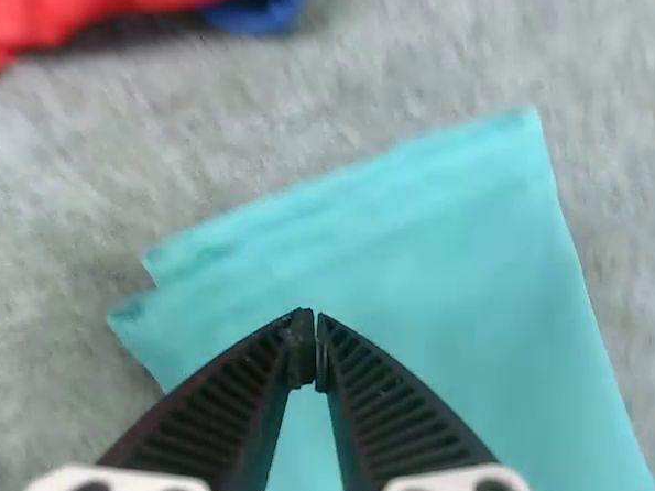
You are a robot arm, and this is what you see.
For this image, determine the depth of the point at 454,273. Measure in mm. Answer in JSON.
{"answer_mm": 189}
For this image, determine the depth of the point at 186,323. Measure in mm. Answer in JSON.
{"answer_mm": 180}
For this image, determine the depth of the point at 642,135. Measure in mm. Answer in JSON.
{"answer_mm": 196}
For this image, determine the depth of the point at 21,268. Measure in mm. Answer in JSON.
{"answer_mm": 177}
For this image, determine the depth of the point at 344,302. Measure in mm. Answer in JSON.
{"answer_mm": 183}
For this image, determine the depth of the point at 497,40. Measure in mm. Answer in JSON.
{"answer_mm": 188}
